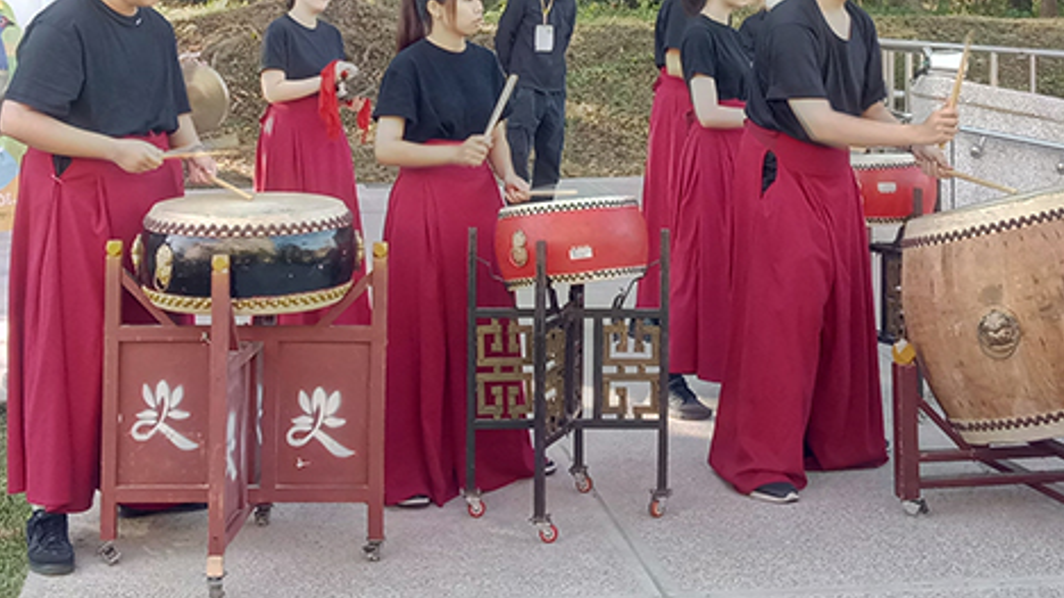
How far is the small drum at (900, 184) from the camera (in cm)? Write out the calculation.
Opposite edges: (856, 182), (940, 182)
Actual size ≈ 30.7 cm
Size in pixels = 940 - 856 = 84 px
Focal length ≈ 1440 px
Distance from the camera = focal length × actual size / size in pixels = 1440 × 30.7 / 84 = 526.3 cm
